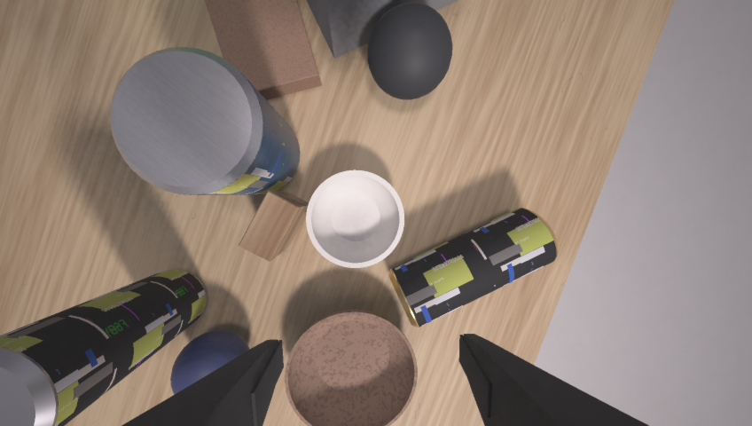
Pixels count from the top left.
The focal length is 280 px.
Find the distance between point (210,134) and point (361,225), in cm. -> 14cm
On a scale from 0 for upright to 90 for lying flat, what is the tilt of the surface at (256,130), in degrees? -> 45°
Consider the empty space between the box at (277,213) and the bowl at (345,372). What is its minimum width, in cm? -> 6cm
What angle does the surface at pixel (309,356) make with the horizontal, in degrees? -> 42°
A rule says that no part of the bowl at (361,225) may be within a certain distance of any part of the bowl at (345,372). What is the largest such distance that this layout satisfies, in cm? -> 4cm
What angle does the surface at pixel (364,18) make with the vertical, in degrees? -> 0°
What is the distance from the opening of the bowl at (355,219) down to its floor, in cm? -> 2cm
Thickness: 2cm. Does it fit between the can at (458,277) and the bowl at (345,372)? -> no
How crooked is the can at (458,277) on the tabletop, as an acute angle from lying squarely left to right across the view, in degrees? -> 25°
